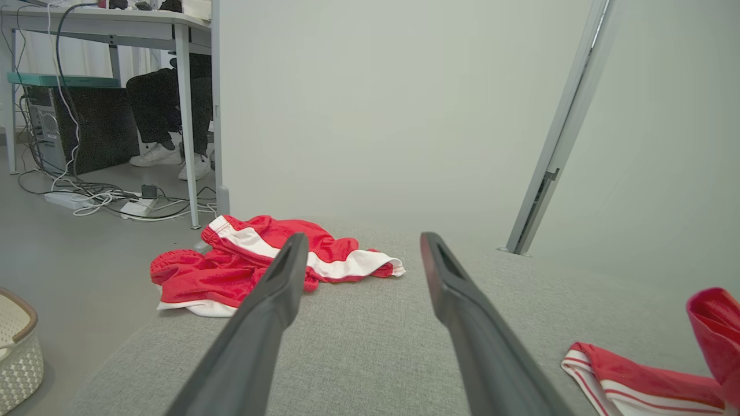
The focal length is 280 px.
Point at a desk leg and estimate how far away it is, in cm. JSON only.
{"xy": [181, 29], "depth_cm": 96.2}
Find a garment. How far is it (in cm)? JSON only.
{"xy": [206, 282], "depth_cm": 30.6}
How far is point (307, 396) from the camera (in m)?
0.227
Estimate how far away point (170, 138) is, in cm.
194.5
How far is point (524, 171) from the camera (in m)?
0.784
